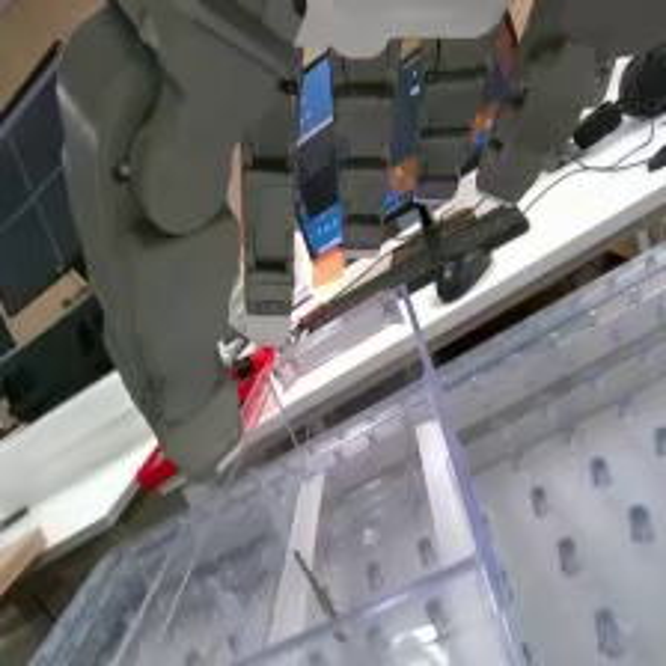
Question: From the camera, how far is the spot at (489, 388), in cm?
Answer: 25.6 cm from the camera.

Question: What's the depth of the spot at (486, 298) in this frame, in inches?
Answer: Estimated at 22.1 in.

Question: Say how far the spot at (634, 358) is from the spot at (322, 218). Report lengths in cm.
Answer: 79.7 cm

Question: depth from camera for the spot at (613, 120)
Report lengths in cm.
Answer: The spot at (613, 120) sits about 79.1 cm away.

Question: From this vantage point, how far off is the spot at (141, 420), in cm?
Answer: Roughly 95.5 cm from the viewpoint.

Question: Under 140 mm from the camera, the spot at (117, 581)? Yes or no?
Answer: No

